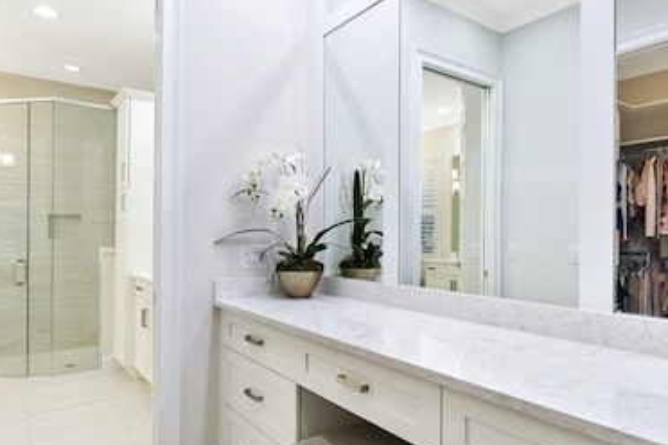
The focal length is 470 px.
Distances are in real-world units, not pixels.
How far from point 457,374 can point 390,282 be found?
109cm

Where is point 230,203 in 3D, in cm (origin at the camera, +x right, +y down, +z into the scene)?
(-46, -9, 231)

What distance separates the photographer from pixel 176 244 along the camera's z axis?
7.07 ft

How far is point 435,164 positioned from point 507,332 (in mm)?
802

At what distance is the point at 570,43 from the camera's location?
139 cm

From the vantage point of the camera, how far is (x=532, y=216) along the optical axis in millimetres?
1537

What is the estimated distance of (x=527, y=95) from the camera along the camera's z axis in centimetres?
157

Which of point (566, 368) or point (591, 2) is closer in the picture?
point (566, 368)

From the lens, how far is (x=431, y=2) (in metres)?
1.94

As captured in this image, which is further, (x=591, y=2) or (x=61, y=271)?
(x=61, y=271)

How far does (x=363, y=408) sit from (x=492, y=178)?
0.96 meters

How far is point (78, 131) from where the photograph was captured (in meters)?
4.44

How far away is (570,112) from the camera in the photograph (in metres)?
1.40

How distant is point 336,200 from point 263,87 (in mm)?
662

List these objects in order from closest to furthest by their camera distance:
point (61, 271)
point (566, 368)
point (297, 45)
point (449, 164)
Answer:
point (566, 368) < point (449, 164) < point (297, 45) < point (61, 271)

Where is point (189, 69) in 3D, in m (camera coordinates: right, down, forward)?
(-0.62, -0.68, 2.21)

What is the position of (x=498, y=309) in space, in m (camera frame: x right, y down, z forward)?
(0.56, 0.29, 1.52)

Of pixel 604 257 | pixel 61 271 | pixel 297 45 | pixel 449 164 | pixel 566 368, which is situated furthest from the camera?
pixel 61 271

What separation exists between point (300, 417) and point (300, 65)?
1750 mm

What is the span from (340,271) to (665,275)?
1529 millimetres

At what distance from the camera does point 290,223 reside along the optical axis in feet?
8.15

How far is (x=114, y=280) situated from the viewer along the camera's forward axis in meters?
4.45

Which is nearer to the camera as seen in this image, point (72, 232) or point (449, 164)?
point (449, 164)
